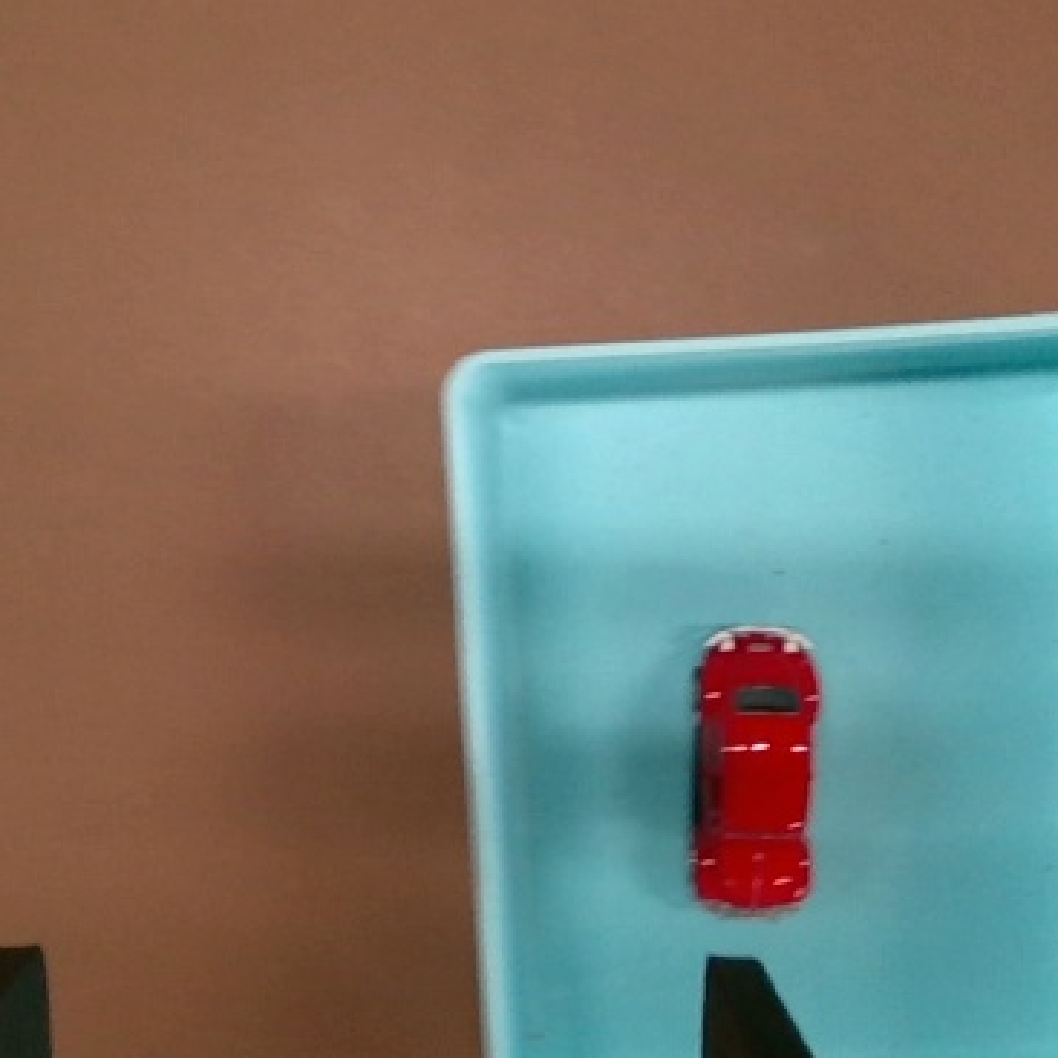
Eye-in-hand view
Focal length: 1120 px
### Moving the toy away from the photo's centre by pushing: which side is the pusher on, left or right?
left

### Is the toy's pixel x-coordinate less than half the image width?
no

